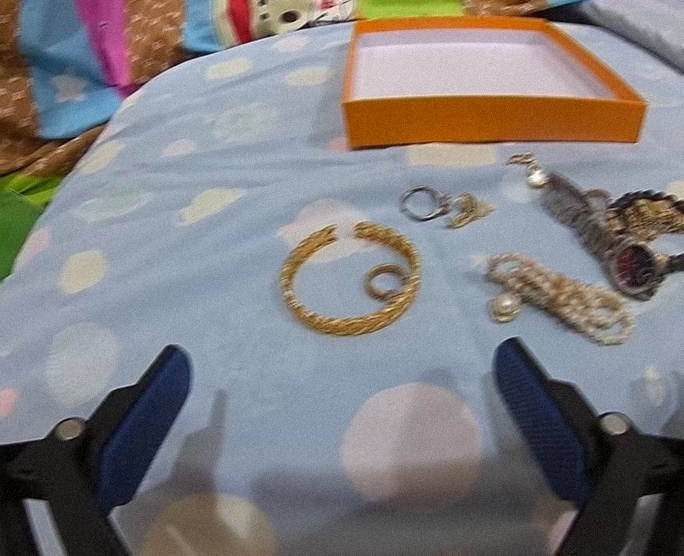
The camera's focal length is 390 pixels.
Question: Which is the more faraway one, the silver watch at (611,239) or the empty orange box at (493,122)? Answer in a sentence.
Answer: Seen from the camera, of the silver watch at (611,239) and the empty orange box at (493,122) the further one is the empty orange box.

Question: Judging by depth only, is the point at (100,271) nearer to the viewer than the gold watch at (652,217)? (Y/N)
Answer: N

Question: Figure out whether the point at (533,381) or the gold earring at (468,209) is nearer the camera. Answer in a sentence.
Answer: Comparing the gold earring at (468,209) and the point at (533,381), the smaller distance from the camera belongs to the point at (533,381).

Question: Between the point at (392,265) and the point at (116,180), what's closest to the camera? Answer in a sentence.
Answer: The point at (392,265) and the point at (116,180) differ in depth, and the closer of them is the point at (392,265).

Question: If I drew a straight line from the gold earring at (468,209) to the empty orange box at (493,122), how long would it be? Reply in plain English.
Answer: Straight-line distance, the gold earring at (468,209) to the empty orange box at (493,122): 69 millimetres.

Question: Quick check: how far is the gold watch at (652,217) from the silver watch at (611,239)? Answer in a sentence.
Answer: The silver watch at (611,239) lies at a distance from the gold watch at (652,217) of about 39 millimetres.

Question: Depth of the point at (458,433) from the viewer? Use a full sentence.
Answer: The distance from the camera to the point at (458,433) comes out to 123 millimetres.

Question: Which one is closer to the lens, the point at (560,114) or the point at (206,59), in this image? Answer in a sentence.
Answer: Between the point at (206,59) and the point at (560,114), the nearer to the camera turns out to be the point at (560,114).

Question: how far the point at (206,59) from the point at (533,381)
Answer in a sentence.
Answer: The actual distance between the point at (206,59) and the point at (533,381) is close to 479 millimetres.

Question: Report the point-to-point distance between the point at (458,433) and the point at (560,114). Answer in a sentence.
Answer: The 3D distance between the point at (458,433) and the point at (560,114) comes to 193 millimetres.

